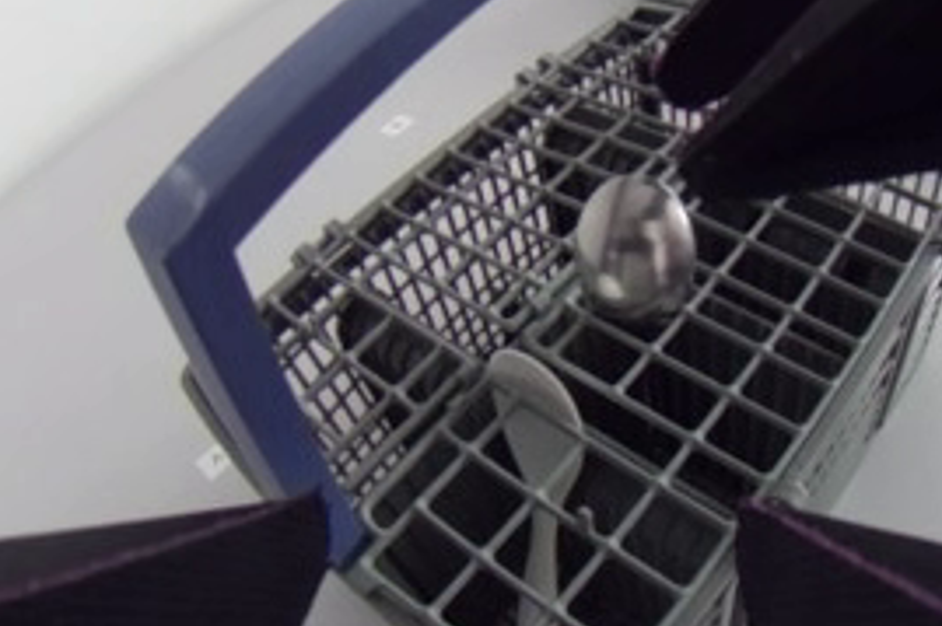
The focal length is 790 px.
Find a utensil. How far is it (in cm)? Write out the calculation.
Pixel: (632, 229)
Endpoints: (635, 176), (635, 316)
Size in pixels = 316 - 176 = 140 px
Physical size ~ 3.3 cm
Distance = focal length * physical size / size in pixels = 790 * 3.3 / 140 = 18.6 cm
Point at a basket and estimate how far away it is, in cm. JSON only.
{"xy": [733, 400], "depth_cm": 17.3}
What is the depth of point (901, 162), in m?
0.112
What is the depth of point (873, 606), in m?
0.065
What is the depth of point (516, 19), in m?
0.534
